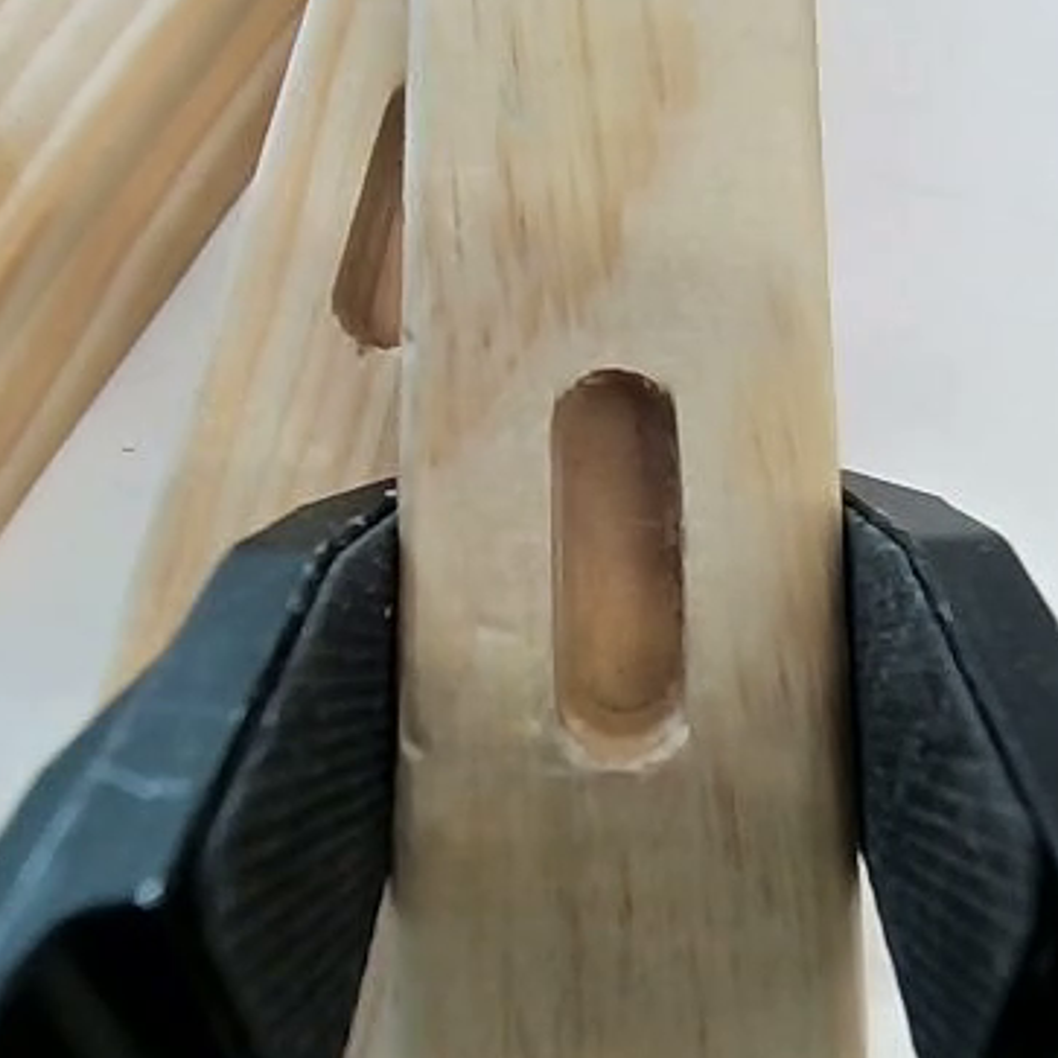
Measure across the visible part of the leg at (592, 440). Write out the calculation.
True size ≈ 4.1 cm
Edge pixels: (404, 448), (832, 432)
Size in pixels = √((832 - 404)² + (448 - 432)²) = 428 px
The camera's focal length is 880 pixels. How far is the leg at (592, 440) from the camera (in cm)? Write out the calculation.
Distance = focal length · true size / size in pixels = 880 · 4.1 / 428 = 8.4 cm
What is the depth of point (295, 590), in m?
0.068
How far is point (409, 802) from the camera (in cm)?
7.9
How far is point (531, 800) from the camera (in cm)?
7.8
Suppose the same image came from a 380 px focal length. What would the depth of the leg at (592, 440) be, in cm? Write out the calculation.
Distance = focal length · true size / size in pixels = 380 · 4.1 / 428 = 3.6 cm
